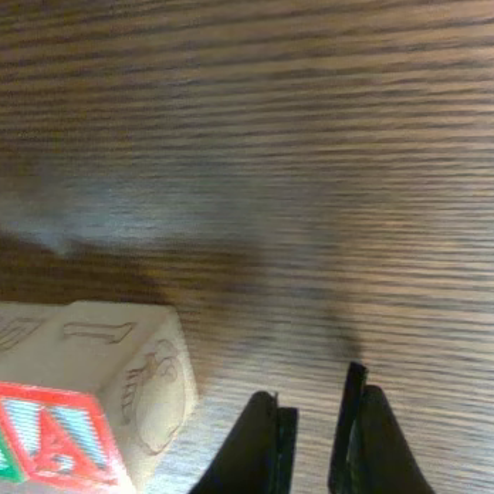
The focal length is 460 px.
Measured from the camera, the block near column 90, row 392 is 3 in away.
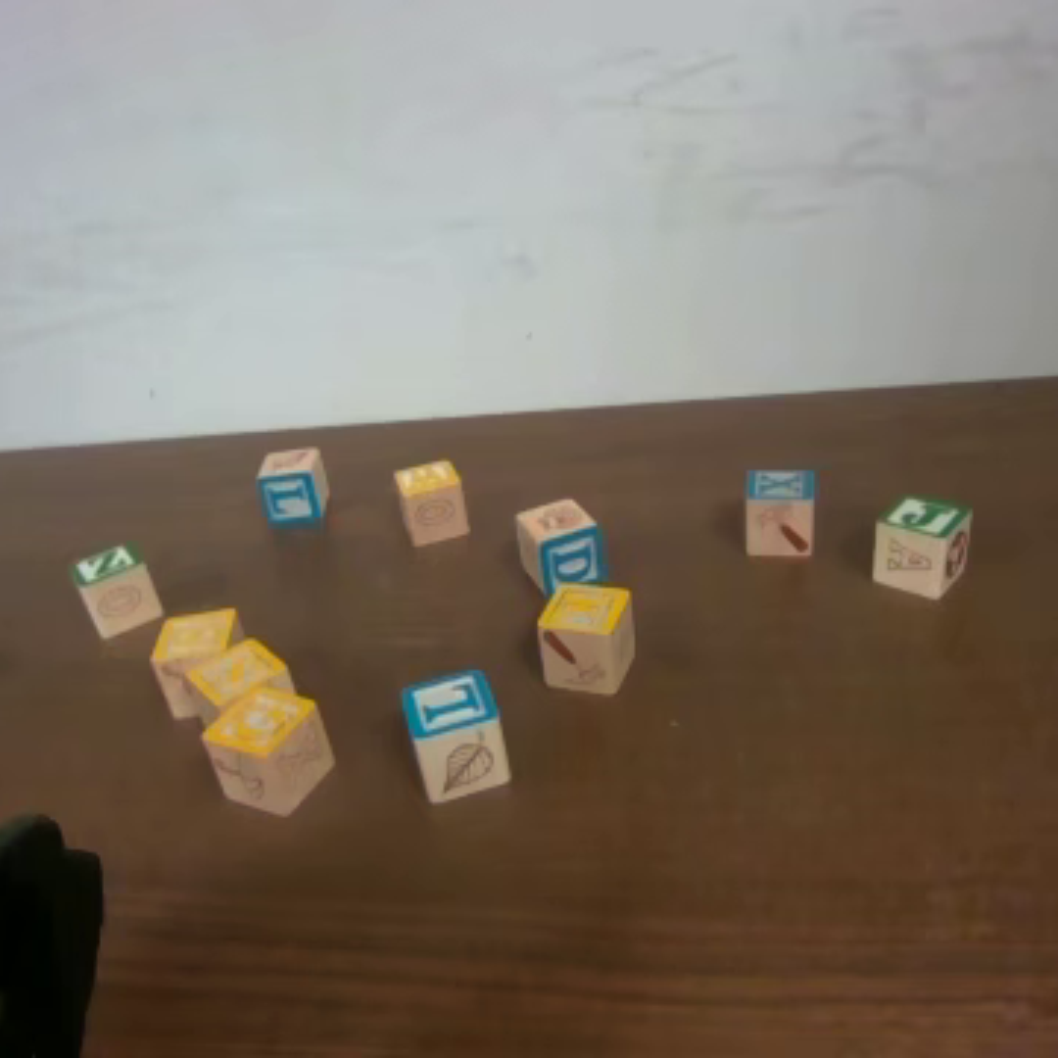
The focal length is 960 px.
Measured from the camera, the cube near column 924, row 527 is 16 in away.
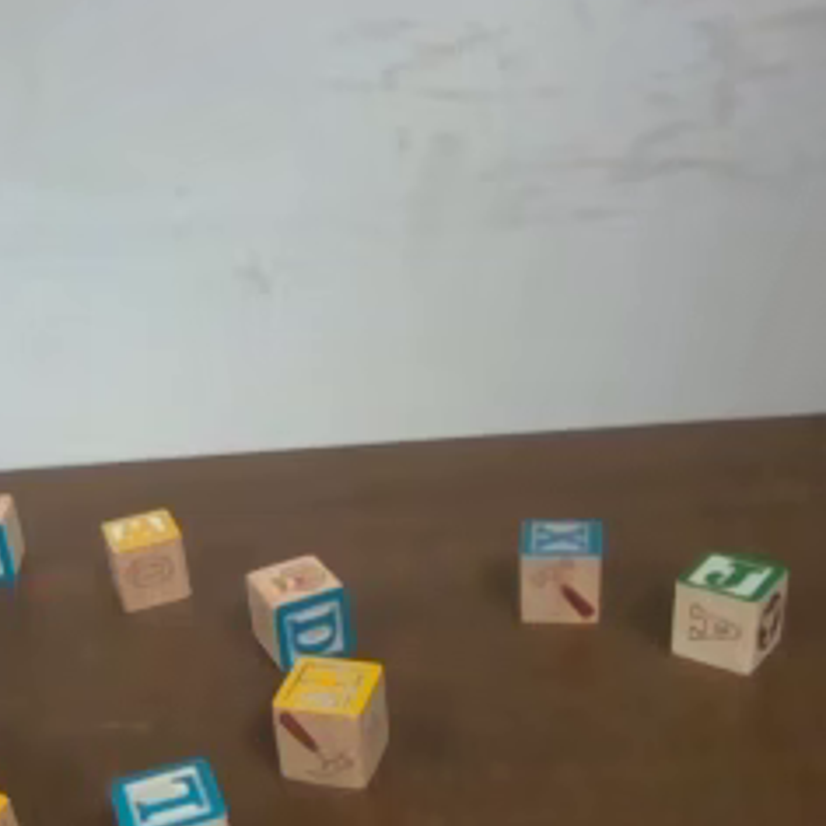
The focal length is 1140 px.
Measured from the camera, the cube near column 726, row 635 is 16 in away.
